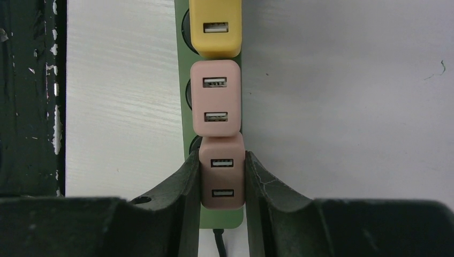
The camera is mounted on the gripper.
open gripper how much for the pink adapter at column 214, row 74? 2.5 centimetres.
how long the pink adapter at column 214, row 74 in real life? 3.9 centimetres.
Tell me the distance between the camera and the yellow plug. 11.2 centimetres.
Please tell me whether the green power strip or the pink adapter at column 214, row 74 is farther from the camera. The green power strip.
